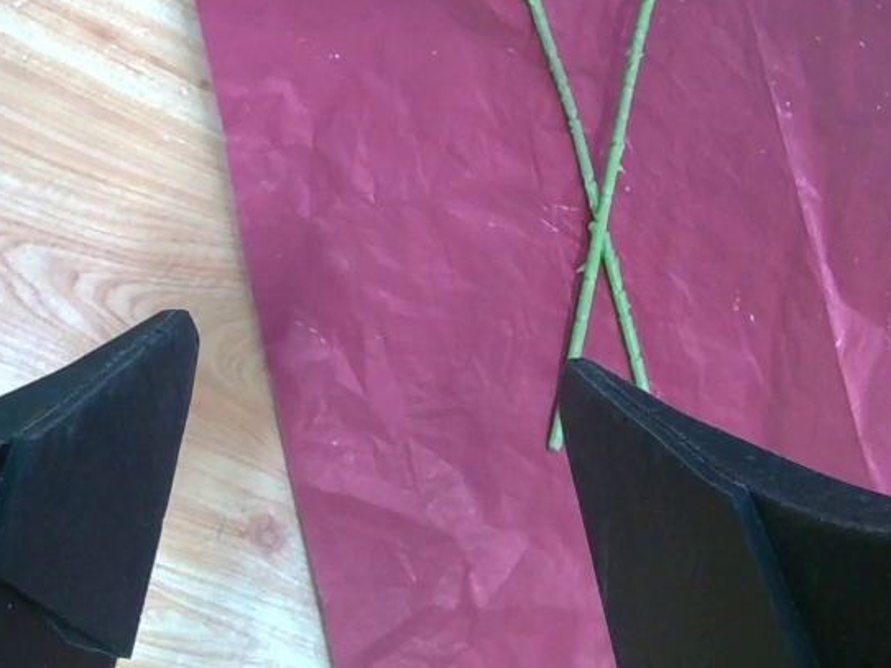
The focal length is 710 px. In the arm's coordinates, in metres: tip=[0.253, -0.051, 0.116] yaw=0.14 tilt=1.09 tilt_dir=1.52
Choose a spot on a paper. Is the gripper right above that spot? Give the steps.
Paper: pixel (837, 216)
Where the gripper would land: (270, 384)
Offset right in the picture ≈ 0.275 m
Offset up in the picture ≈ 0.087 m
Picture right, in the arm's axes = (cos(yaw), sin(yaw)) = (cos(0.14), sin(0.14)) = (0.990, 0.140)
Picture up, in the arm's axes = (-sin(yaw), cos(yaw)) = (-0.140, 0.990)
Move = offset right × picture right + offset up × picture up = 0.275 × (0.990, 0.140) + 0.087 × (-0.140, 0.990) = (0.260, 0.125) m
Target = tip + move = (0.253, -0.051) + (0.260, 0.125) = (0.513, 0.074) m
Length of the move = √(0.260² + 0.125²) = 0.288 m
Lined up (within 0.02 m)? 0.288 ≥ 0.02, so no
